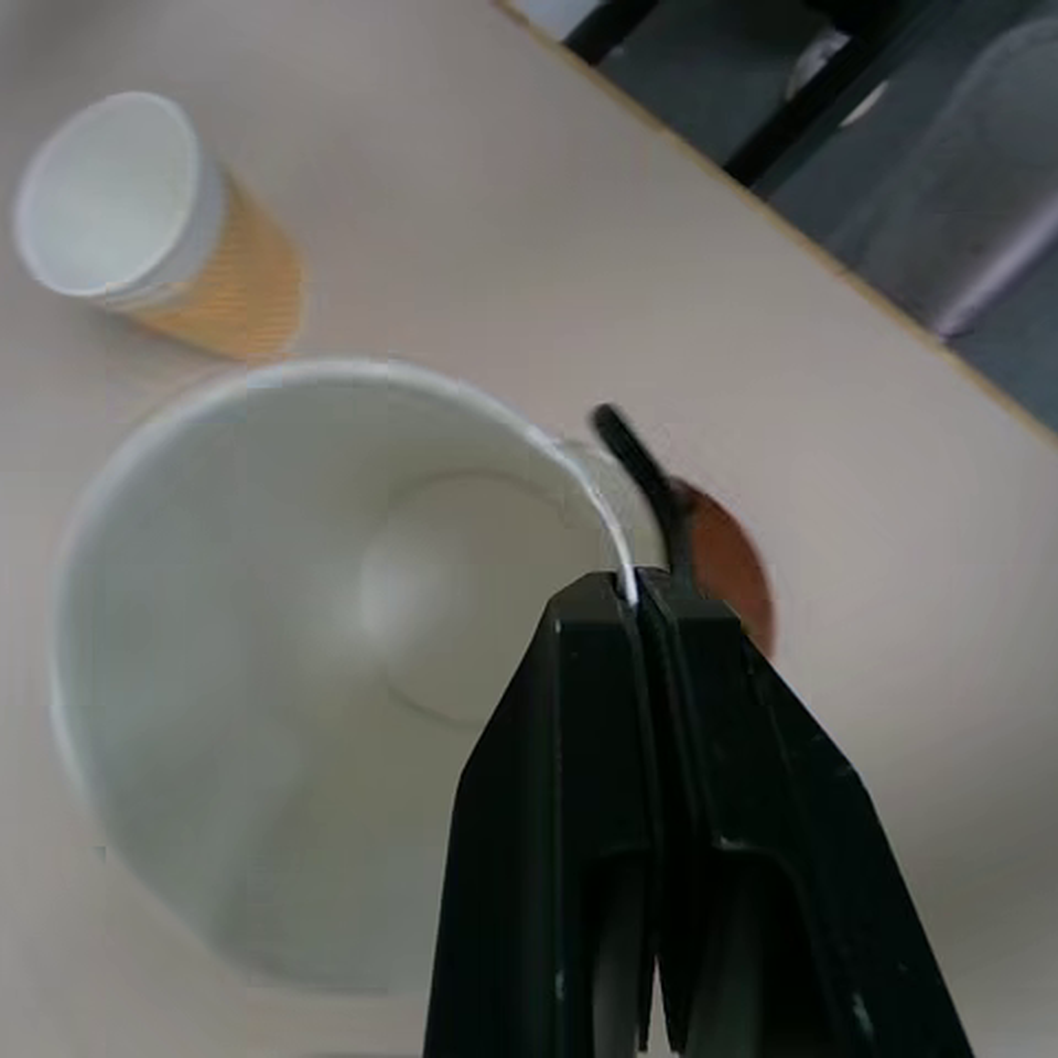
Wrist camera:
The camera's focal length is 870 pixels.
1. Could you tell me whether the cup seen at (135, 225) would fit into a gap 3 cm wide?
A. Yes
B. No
B
